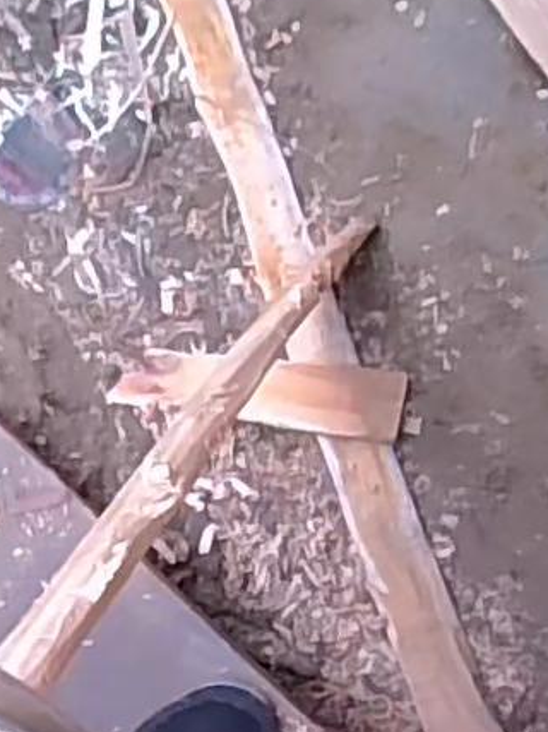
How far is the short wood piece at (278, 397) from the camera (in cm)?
96.1
